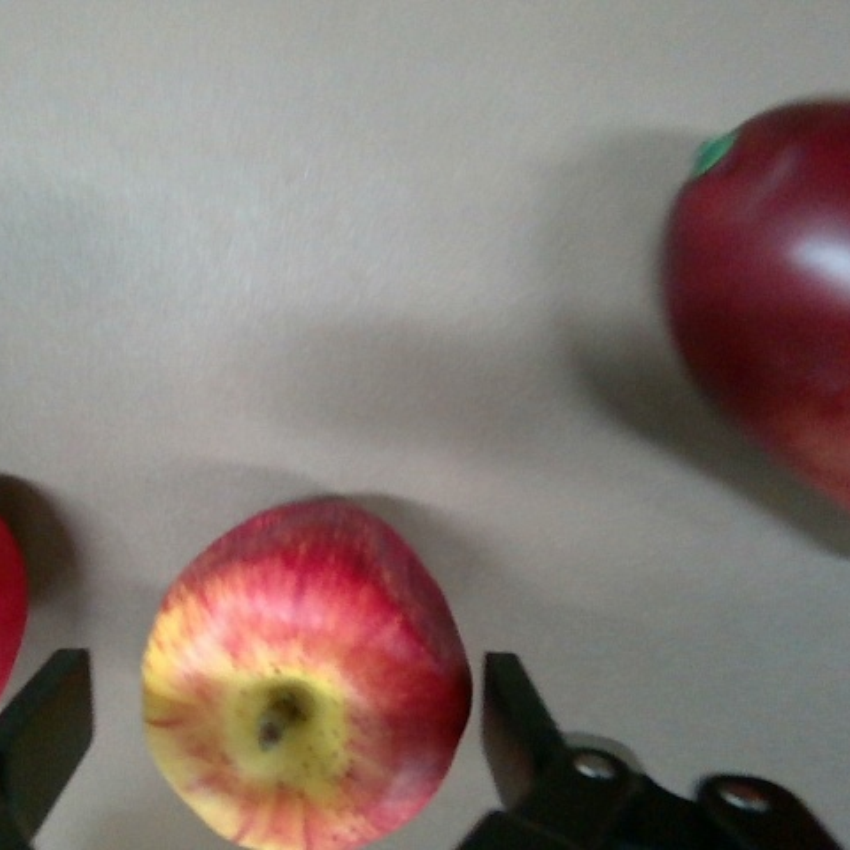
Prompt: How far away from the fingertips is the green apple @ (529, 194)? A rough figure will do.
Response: not visible

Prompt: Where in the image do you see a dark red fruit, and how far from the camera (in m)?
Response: (803, 301), 0.12 m

